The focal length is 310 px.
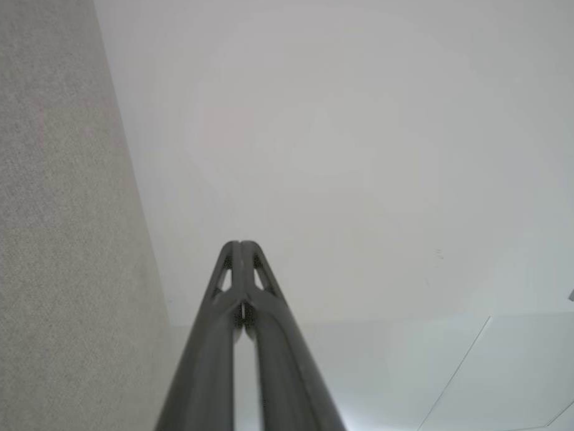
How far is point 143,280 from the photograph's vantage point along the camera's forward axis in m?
0.398

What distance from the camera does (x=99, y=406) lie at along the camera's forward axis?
0.875 feet

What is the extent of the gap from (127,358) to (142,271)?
0.111m

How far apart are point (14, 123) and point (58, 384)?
18.9cm

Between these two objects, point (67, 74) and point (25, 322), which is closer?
point (25, 322)

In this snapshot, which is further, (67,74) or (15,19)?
(67,74)

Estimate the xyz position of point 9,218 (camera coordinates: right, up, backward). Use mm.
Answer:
(-169, -2, -163)

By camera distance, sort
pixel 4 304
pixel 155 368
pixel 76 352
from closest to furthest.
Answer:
pixel 4 304, pixel 76 352, pixel 155 368

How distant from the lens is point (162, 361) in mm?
475

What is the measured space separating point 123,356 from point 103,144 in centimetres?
23.3

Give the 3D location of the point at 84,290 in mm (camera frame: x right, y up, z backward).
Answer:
(-174, -65, -245)

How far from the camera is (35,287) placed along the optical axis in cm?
18.5

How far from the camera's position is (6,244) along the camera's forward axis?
0.161 meters

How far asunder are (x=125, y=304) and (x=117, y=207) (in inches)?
4.31

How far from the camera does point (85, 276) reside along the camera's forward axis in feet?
0.804

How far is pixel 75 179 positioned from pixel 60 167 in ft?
0.071

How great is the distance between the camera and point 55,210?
0.207 metres

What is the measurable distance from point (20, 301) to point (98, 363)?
0.127 m

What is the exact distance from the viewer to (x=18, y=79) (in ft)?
0.564

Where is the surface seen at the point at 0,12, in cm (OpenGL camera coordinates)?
(-17.7, 12.7, -15.7)

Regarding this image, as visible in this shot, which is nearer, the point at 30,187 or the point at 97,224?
the point at 30,187

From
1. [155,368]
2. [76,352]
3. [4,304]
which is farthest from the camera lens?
[155,368]

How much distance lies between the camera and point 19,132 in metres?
0.172
